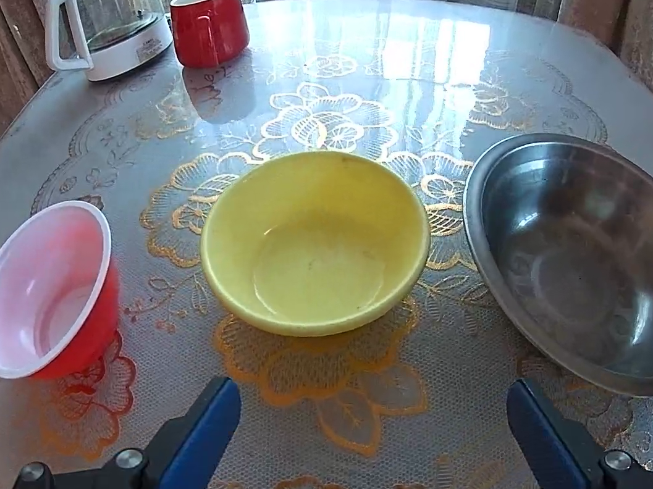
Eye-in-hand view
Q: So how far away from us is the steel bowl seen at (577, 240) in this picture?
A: 9.0 inches
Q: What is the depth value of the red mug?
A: 12.0 inches
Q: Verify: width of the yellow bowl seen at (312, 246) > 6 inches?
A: No
